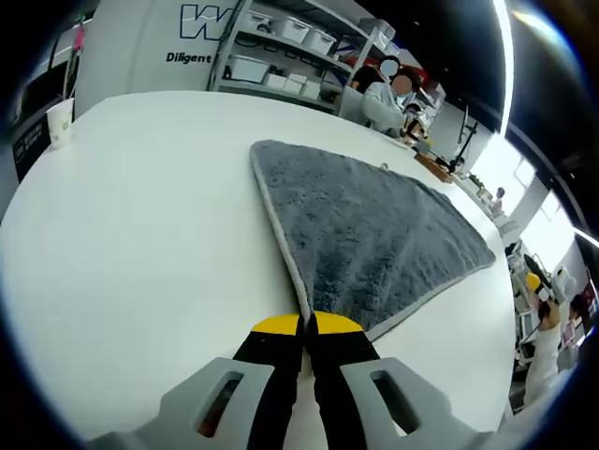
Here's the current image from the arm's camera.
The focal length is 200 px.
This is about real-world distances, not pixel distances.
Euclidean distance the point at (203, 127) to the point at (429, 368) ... 0.466 metres
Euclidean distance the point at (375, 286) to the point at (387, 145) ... 0.950 metres
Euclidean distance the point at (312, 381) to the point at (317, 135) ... 0.519 metres
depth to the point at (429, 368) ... 0.116 metres
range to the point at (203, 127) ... 0.299 metres
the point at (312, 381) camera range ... 0.091 metres
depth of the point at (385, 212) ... 0.263 metres
